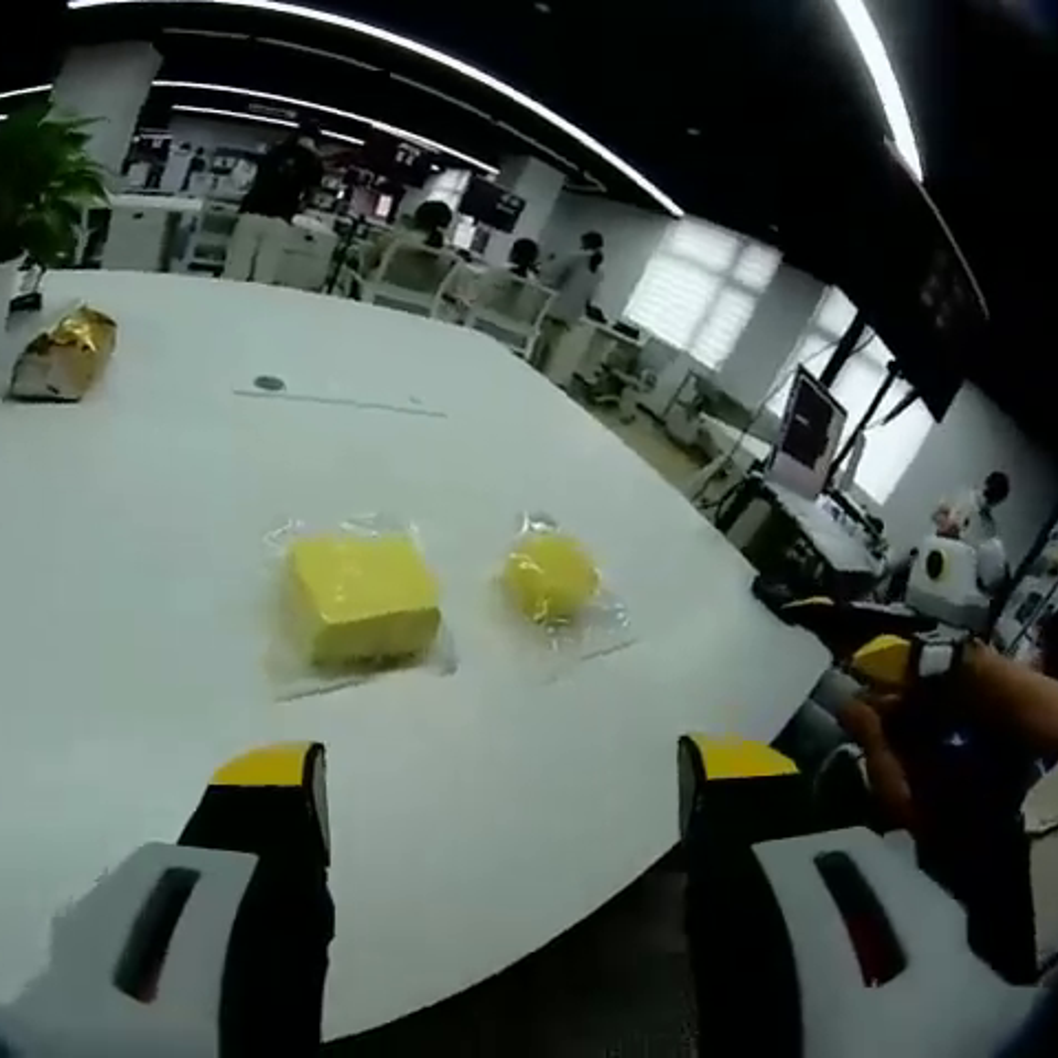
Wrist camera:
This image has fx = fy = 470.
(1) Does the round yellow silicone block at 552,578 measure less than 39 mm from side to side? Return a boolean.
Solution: False
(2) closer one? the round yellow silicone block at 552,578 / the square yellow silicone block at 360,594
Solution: The square yellow silicone block
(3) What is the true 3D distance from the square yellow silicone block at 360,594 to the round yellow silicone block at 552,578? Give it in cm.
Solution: 16.6 cm
